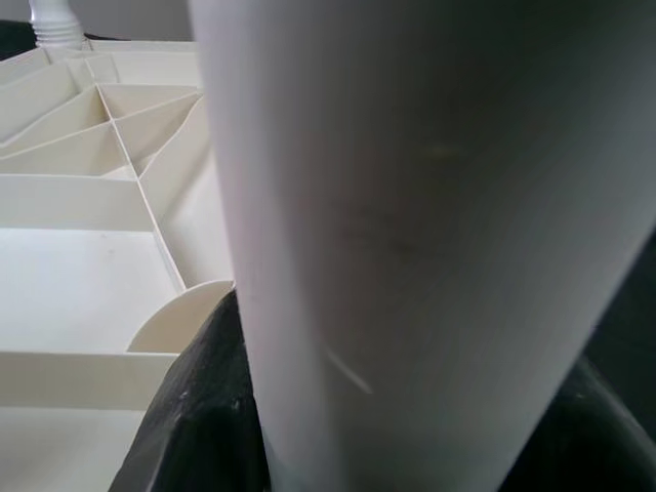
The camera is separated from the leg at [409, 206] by 50 millimeters.
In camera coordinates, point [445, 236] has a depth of 51 millimeters.
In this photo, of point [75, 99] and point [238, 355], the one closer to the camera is point [238, 355].
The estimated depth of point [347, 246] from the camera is 54 millimeters.
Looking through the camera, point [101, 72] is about 391 millimeters away.
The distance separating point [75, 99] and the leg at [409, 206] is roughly 357 millimeters.
